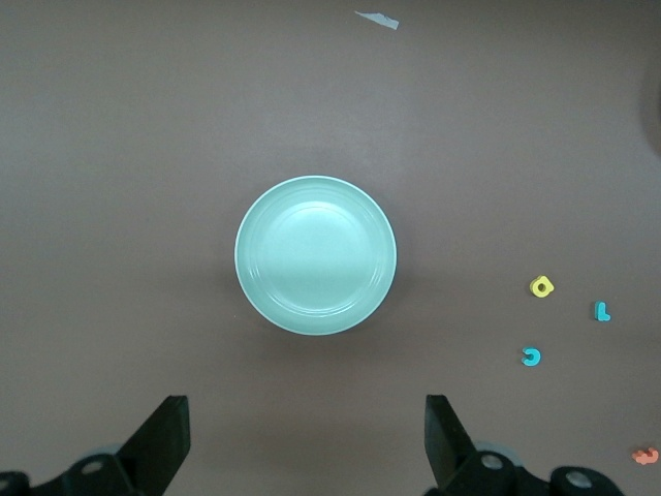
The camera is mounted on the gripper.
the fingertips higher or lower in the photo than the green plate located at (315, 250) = lower
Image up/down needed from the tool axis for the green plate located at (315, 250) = up
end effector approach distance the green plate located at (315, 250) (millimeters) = 349
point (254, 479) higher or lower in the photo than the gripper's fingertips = lower
